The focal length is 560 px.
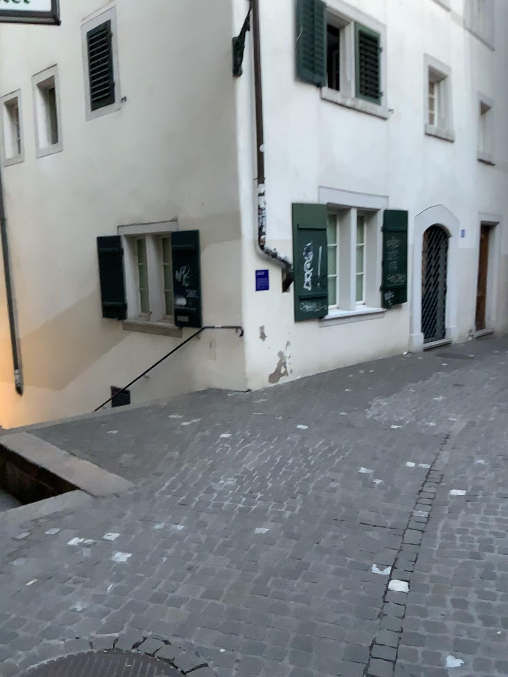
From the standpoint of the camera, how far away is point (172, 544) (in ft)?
10.6

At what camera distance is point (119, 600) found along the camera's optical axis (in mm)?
2611

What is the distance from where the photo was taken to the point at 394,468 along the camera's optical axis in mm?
4531

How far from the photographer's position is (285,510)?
371cm

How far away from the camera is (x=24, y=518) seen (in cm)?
373

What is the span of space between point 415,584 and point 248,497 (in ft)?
4.65

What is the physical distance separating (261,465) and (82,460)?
61.5 inches

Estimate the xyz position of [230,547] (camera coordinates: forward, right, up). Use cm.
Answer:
(318, -13, -122)

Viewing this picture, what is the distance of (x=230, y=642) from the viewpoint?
7.56 ft

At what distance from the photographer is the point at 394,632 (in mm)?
2400

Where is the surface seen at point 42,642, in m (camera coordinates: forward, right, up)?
(2.26, -0.84, -1.25)

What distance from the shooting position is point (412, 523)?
3.52 m

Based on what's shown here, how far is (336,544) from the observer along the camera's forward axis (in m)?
3.23

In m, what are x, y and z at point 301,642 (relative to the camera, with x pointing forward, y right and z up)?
(2.32, 0.20, -1.28)
